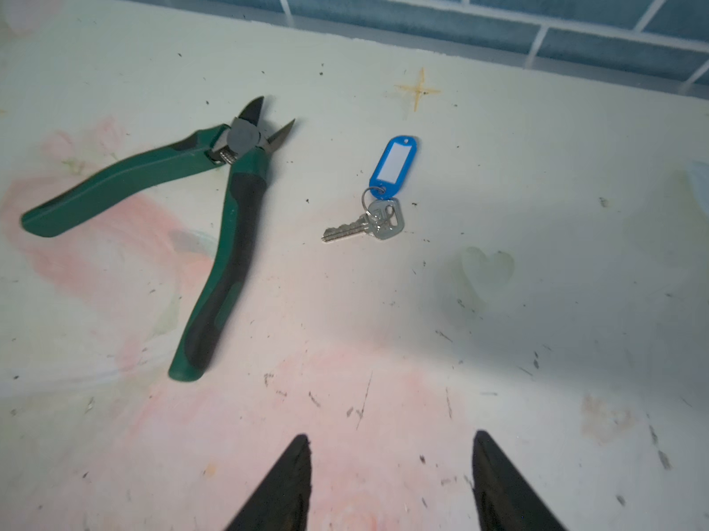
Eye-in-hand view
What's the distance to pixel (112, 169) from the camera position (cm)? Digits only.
21.8

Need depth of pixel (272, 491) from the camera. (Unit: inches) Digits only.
2.8

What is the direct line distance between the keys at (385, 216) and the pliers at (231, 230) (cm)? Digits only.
9.7

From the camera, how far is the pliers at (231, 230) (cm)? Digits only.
19.3

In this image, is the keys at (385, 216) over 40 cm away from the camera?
No.

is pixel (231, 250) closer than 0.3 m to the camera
Yes.

